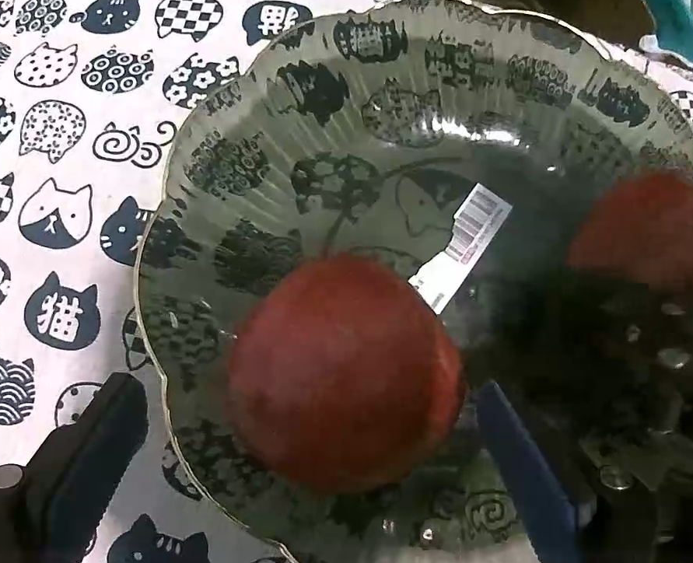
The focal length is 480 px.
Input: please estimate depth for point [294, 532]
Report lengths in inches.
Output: 5.6 inches
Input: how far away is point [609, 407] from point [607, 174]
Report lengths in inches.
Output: 4.3 inches
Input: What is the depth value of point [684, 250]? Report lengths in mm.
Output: 109 millimetres
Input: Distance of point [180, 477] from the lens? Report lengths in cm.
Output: 16.6 centimetres
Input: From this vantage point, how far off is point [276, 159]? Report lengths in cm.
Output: 21.5 centimetres
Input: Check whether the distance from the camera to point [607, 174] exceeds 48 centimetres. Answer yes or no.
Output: No
